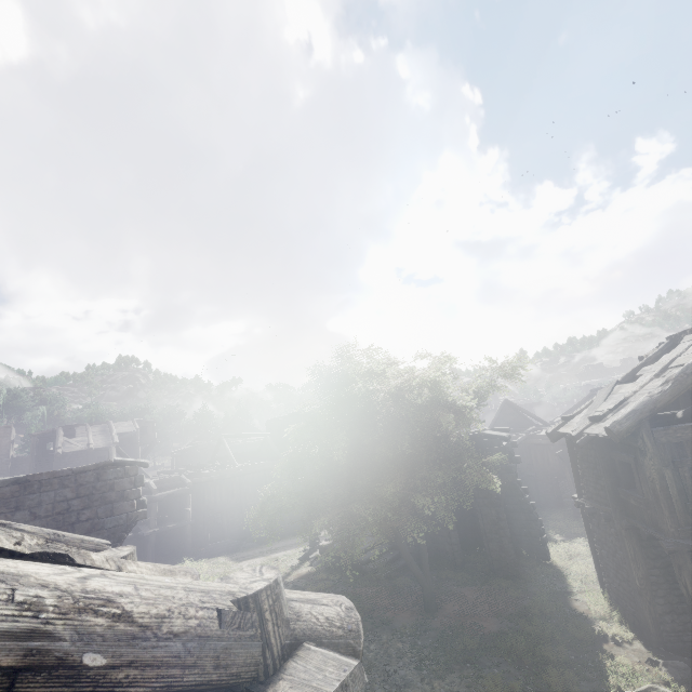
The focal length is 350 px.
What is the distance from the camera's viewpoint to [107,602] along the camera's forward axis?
1779 millimetres

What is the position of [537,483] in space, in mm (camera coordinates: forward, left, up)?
(29172, -16181, -11623)

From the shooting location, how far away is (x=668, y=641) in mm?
10680

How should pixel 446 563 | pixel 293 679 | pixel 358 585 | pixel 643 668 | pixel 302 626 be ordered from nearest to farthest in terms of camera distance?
1. pixel 293 679
2. pixel 302 626
3. pixel 643 668
4. pixel 358 585
5. pixel 446 563

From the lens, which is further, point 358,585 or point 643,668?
point 358,585

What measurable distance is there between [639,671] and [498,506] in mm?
7444

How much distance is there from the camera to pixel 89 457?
1389 inches

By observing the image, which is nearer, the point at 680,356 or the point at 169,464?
the point at 680,356

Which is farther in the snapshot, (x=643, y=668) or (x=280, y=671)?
(x=643, y=668)

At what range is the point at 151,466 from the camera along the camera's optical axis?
60.2 metres

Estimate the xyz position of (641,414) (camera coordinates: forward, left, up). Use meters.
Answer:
(10.12, -8.65, -2.01)

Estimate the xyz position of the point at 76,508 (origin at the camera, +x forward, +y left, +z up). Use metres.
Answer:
(12.32, 9.61, -5.79)

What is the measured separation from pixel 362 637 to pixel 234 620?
55.1 inches

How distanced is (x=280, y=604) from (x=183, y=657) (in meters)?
0.73

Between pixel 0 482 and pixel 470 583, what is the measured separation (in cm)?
1896

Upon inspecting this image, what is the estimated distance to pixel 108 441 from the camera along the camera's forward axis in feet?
122

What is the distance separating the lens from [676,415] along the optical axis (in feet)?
38.8

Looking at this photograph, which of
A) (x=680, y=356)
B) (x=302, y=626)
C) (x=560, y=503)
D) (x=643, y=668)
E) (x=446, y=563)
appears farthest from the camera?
(x=560, y=503)

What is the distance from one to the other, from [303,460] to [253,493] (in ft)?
66.7

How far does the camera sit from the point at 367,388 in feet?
38.0

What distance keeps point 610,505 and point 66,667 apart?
15.3 m

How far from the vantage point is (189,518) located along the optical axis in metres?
25.5

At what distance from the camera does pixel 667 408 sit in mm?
14062
